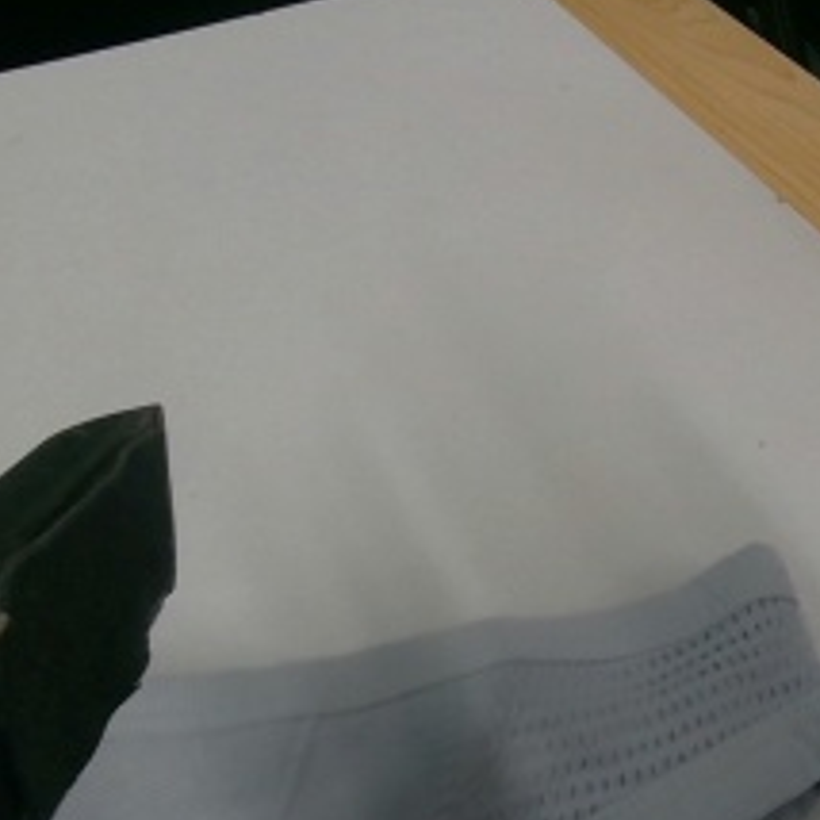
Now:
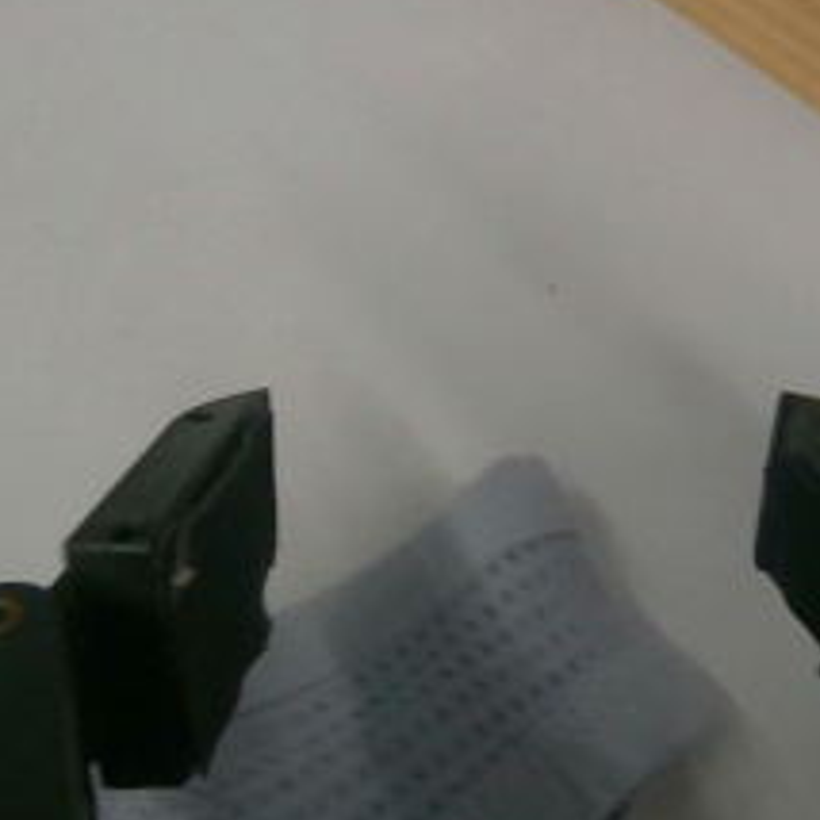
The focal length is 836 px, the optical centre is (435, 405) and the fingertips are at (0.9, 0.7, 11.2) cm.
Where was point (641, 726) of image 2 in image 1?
[787, 758]
